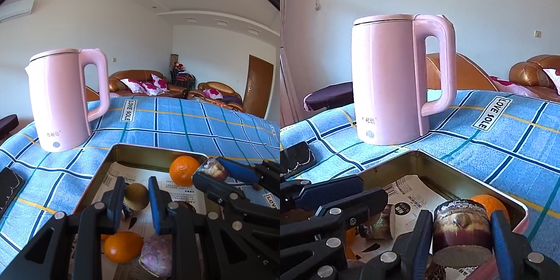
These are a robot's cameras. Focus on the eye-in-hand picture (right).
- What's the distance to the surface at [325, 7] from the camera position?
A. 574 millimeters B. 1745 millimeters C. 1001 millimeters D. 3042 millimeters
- B
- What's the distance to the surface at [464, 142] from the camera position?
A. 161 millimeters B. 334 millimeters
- B
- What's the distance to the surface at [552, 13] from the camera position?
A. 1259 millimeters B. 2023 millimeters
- B
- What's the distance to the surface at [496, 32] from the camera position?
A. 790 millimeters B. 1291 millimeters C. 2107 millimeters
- C
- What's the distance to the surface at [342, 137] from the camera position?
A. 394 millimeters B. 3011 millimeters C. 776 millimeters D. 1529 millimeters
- A
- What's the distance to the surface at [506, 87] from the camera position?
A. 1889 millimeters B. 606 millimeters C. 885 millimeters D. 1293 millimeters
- D
